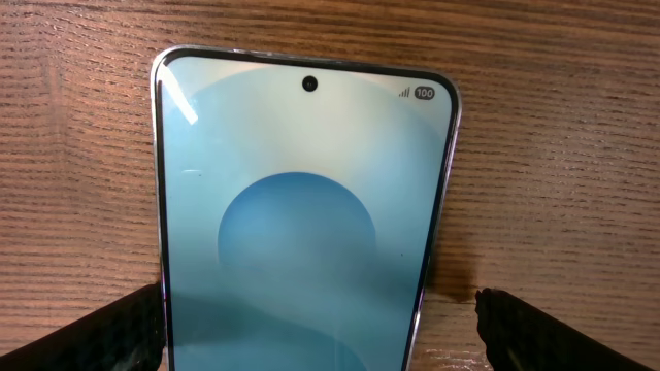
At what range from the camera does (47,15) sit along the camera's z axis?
0.077 metres

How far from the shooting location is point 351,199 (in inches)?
3.52

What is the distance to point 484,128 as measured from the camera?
90 millimetres

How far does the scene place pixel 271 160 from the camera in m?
0.085

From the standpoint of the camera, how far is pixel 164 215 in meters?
0.089

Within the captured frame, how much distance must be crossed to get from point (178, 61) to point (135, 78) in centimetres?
1.2

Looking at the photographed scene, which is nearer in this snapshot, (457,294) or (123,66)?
(123,66)

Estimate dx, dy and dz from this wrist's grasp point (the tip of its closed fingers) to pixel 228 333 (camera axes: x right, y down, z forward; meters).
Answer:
(-0.029, 0.010, 0.003)

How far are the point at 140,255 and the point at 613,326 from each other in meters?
0.151

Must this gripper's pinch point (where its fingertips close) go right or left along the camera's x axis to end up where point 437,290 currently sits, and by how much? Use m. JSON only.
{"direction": "right", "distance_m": 0.034}

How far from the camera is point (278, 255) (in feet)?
0.302

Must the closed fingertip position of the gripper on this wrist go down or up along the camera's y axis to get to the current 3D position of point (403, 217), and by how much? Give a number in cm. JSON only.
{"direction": "up", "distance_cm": 2.5}

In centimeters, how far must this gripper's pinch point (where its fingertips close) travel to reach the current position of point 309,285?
0.7

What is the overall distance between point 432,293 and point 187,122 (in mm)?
85

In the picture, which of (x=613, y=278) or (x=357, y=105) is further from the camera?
(x=613, y=278)

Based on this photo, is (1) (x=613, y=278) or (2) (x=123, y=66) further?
(1) (x=613, y=278)

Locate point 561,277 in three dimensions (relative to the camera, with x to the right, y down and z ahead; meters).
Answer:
(0.073, 0.029, 0.104)

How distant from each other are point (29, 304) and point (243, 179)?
7.6 cm

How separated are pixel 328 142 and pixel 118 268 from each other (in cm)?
7.0

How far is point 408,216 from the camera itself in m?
0.093

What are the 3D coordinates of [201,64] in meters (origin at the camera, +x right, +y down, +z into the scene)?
(-0.031, -0.029, 0.080)

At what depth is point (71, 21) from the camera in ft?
0.255

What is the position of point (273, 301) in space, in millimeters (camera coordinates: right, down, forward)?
(-16, 33, 96)

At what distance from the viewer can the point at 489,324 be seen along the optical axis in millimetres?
96
